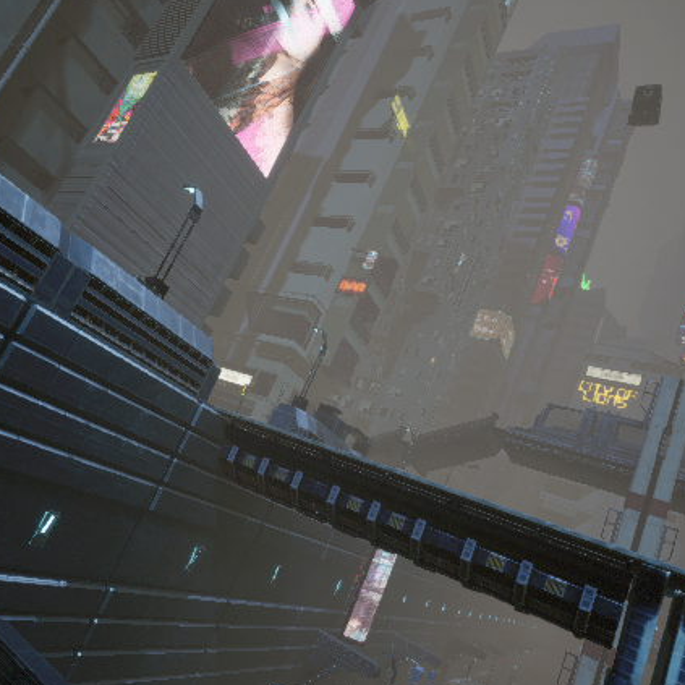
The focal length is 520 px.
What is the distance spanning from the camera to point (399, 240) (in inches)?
2383

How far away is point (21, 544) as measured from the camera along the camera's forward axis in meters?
11.9

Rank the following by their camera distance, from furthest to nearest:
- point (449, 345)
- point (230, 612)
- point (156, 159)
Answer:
point (449, 345)
point (156, 159)
point (230, 612)

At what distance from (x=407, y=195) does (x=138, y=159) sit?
39962mm

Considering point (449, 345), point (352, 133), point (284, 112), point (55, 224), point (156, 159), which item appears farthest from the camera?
point (449, 345)

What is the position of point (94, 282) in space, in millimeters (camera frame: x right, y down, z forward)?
(-6281, -1471, 13022)

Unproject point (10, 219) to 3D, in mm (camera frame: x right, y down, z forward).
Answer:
(-7121, -2593, 11077)

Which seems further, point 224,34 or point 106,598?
point 224,34

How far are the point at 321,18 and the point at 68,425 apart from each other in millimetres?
41682

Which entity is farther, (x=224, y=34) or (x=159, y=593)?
(x=224, y=34)

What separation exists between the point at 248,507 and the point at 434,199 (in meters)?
69.7

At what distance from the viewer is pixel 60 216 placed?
2355 centimetres

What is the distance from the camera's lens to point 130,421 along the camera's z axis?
45.4ft

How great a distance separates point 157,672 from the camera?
16.2m

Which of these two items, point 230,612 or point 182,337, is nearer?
point 182,337

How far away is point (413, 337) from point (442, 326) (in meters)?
4.06

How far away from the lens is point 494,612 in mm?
67097

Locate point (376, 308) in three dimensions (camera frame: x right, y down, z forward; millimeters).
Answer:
(3714, -3578, 59463)

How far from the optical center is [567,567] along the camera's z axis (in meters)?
11.4

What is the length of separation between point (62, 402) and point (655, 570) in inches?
547

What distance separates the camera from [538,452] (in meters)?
36.9

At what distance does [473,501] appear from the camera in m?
13.0

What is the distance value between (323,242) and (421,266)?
2328cm
